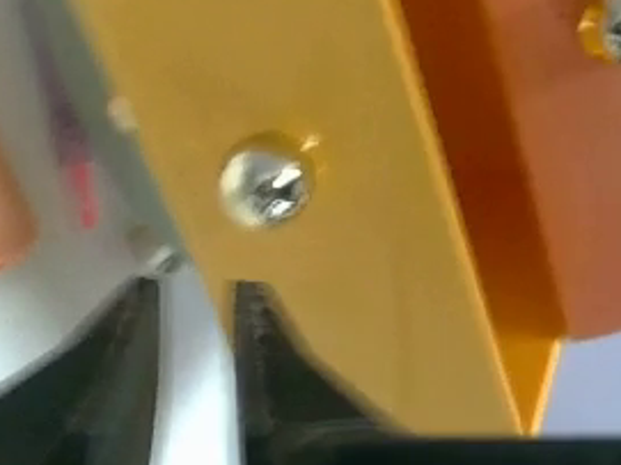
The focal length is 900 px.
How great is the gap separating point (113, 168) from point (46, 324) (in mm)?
70

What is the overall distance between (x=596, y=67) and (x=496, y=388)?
9.0 cm

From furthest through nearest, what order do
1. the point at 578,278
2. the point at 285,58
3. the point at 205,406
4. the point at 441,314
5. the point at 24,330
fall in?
the point at 205,406, the point at 24,330, the point at 578,278, the point at 441,314, the point at 285,58

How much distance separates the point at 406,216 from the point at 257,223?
3.9cm

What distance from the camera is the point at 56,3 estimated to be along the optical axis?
340 millimetres

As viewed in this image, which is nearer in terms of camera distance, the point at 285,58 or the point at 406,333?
the point at 285,58

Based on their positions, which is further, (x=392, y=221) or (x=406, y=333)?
(x=406, y=333)

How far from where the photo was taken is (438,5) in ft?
0.799

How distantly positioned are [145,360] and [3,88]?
231 mm

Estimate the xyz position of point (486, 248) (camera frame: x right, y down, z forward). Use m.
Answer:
(0.055, 0.005, 0.289)

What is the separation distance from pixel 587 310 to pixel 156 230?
0.600 feet

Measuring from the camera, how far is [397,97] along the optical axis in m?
0.211

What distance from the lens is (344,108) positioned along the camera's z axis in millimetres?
216

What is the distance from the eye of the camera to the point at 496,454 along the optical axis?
3.5 centimetres

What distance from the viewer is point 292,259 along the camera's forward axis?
0.247m

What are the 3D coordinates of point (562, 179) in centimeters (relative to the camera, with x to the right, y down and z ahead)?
(7.1, -1.5, 26.1)

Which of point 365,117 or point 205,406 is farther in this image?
point 205,406

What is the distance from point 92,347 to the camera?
108 mm

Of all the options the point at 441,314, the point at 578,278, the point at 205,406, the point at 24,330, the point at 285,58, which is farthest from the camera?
the point at 205,406

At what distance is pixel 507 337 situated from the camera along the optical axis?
11.75 inches

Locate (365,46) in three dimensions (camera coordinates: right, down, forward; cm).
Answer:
(1.2, -4.2, 20.6)

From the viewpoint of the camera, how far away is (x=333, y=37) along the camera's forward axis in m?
0.207
